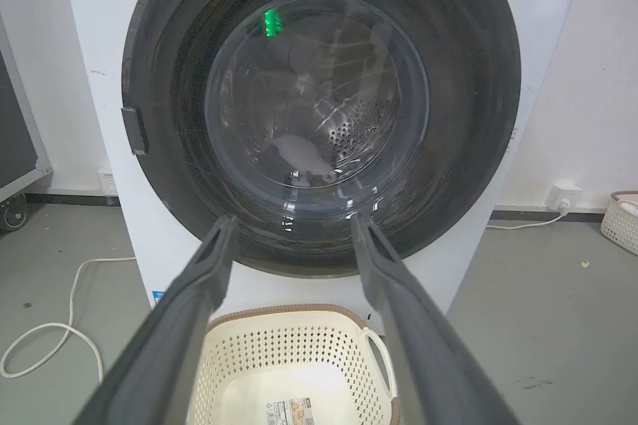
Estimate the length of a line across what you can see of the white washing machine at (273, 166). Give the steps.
Real size ~ 60.2 cm
Edge pixels: (111, 166), (508, 166)
Size in pixels = 508 - 111 = 397 px
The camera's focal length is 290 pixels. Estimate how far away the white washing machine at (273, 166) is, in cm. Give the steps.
Distance = focal length * real size / size in pixels = 290 * 60.2 / 397 = 44.0 cm
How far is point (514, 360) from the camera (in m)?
0.617
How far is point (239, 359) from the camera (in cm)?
55.3
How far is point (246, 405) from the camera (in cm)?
52.3
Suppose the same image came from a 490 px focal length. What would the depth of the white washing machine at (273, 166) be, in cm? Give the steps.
Distance = focal length * real size / size in pixels = 490 * 60.2 / 397 = 74.3 cm
